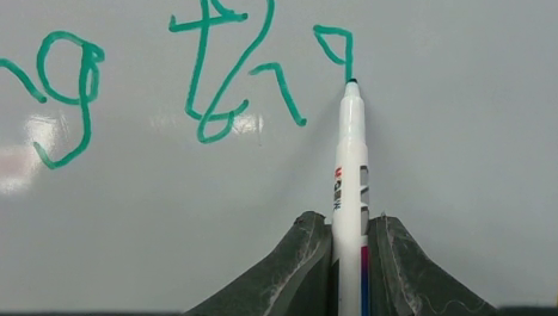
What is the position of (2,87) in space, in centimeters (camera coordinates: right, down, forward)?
(-9.0, -2.3, 18.7)

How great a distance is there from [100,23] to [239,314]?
0.420 ft

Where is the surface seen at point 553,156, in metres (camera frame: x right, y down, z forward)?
(0.101, 0.000, 0.178)

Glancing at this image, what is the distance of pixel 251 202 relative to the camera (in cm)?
19.7

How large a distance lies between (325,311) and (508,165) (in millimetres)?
105

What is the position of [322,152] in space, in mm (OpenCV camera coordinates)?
(16, -2, 186)

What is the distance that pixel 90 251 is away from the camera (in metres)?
0.213

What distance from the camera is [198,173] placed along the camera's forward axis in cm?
19.4

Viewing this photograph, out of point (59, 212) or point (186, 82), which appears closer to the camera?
point (186, 82)

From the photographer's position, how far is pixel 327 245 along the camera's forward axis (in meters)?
0.119

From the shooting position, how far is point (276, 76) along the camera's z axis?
0.176m

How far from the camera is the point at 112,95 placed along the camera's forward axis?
18.5 centimetres

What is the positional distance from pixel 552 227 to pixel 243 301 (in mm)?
156

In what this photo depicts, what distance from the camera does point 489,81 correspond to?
0.169 m

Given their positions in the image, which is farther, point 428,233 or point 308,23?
point 428,233

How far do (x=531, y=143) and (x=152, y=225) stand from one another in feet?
0.474

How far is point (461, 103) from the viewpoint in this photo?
0.173 m

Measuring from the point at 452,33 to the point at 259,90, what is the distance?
0.219 feet

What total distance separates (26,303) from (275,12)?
0.156 metres

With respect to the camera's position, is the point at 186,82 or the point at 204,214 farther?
the point at 204,214

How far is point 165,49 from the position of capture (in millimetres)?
176
